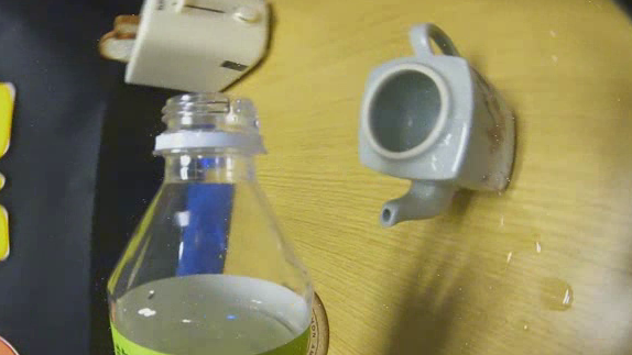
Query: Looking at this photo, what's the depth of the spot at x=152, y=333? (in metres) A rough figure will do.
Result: 0.06 m
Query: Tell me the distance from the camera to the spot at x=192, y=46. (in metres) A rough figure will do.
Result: 0.35 m
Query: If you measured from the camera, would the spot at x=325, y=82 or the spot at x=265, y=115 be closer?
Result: the spot at x=325, y=82
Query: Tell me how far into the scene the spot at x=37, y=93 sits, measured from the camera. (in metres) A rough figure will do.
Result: 0.41 m
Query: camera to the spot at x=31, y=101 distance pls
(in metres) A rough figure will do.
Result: 0.40 m
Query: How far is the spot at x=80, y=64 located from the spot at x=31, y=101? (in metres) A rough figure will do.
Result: 0.10 m
